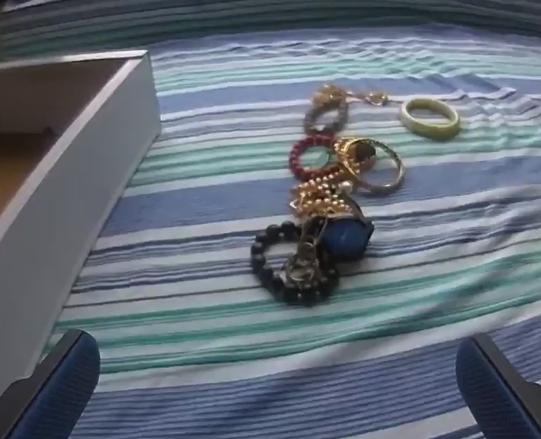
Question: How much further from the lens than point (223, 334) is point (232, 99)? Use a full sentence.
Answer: The offset in depth of point (232, 99) relative to point (223, 334) is 23.2 cm.

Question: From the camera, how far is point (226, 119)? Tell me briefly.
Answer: Looking through the camera, point (226, 119) is about 49.6 cm away.

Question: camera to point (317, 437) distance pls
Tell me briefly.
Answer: The camera is separated from point (317, 437) by 23.9 cm.

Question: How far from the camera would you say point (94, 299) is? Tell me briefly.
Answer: Point (94, 299) is at a depth of 31.6 cm.

